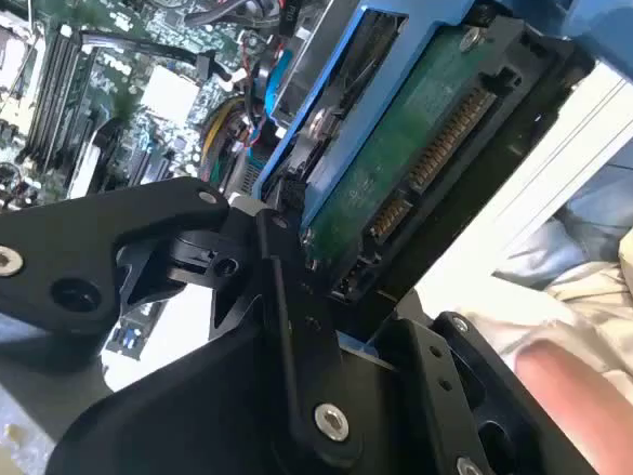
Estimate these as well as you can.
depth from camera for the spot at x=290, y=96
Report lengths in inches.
Maybe 11.7 in.

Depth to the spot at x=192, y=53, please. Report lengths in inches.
I'd estimate 9.7 in.

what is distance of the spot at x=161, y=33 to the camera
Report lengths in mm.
385 mm.

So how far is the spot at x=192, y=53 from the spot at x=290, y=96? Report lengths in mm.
Somewhere around 74 mm.

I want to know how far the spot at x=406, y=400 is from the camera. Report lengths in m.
Close to 0.088 m.

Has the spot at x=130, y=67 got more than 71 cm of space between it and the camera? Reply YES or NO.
NO.

